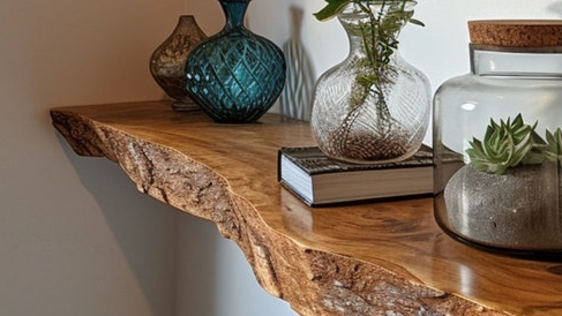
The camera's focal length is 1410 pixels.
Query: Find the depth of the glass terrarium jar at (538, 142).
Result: 3.7 feet.
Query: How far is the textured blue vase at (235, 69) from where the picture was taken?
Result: 5.6 feet.
